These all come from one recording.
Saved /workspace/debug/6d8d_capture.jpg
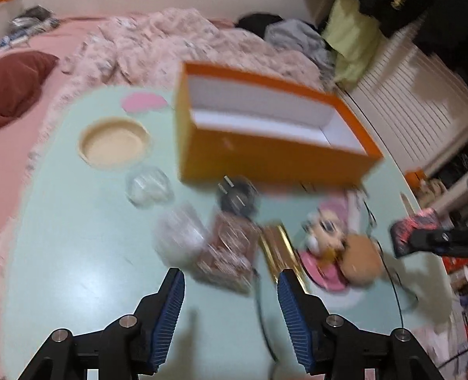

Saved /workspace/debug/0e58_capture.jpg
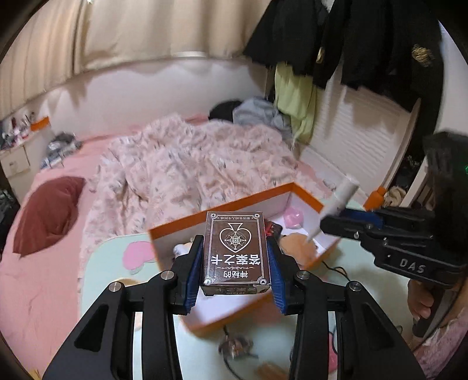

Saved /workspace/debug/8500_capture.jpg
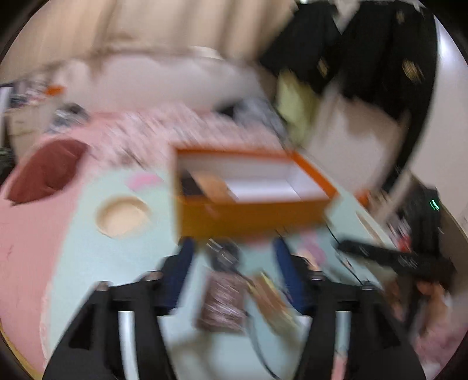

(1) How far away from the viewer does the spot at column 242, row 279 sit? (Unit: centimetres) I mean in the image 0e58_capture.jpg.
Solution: 9 centimeters, roughly.
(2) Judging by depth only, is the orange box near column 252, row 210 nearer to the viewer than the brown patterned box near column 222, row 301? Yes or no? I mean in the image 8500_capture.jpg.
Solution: no
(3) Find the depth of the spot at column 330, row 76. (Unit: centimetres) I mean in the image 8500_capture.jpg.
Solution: It's 66 centimeters away.
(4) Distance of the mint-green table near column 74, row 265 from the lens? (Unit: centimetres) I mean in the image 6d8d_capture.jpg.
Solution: About 15 centimeters.
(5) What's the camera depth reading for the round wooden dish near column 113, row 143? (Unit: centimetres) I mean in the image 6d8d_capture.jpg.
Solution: Estimated at 24 centimeters.
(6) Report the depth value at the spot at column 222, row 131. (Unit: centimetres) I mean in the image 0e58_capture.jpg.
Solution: Looks like 109 centimeters.
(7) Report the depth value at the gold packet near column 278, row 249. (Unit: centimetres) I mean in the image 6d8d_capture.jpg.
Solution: 19 centimeters.
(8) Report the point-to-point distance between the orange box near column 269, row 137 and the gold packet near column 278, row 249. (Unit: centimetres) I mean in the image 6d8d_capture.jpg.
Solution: It's about 9 centimeters.
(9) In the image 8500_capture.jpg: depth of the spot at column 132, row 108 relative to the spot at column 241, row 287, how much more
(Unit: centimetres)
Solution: Roughly 100 centimeters farther from the camera.
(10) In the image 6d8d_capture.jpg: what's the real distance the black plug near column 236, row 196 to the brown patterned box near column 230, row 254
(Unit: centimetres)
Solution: roughly 6 centimeters
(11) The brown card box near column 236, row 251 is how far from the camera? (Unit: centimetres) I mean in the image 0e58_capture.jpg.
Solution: That's 11 centimeters.
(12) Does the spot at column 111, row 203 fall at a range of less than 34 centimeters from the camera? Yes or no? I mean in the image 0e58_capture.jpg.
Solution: no
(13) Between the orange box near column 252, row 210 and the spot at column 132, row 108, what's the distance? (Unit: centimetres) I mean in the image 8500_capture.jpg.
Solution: Roughly 146 centimeters in a straight line.
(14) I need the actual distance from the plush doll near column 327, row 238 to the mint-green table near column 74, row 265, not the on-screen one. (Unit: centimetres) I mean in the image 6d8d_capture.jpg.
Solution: Roughly 21 centimeters.
